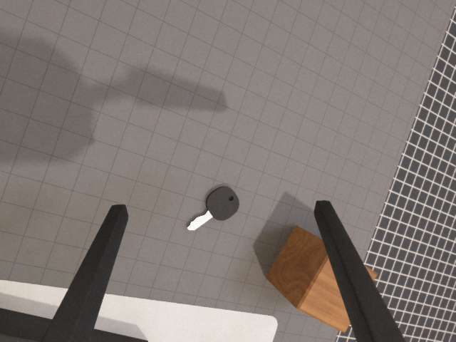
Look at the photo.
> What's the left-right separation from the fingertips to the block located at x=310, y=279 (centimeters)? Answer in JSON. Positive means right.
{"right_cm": 6.2}
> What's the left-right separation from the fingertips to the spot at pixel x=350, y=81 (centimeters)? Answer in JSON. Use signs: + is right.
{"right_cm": 11.2}
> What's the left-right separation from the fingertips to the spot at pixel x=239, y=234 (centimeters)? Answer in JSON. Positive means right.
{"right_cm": 1.3}
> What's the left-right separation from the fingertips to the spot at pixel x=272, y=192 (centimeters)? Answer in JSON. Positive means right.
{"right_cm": 4.2}
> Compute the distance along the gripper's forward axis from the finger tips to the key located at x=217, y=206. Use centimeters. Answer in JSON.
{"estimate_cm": 5.7}
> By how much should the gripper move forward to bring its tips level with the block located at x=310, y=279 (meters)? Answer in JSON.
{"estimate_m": 0.012}
